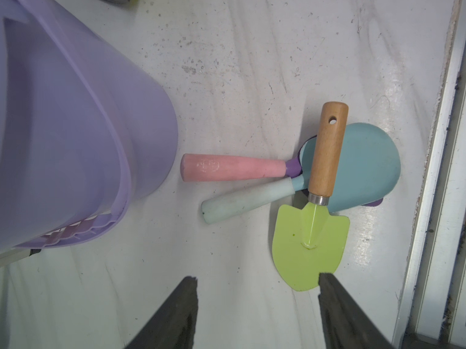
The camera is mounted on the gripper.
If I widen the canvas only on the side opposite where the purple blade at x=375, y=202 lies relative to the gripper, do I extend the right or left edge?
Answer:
Left.
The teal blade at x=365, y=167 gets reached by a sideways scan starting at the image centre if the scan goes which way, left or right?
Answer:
Right.
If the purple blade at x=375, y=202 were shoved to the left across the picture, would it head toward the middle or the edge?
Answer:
The middle.
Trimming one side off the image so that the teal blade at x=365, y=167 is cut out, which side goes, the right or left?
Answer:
Right.
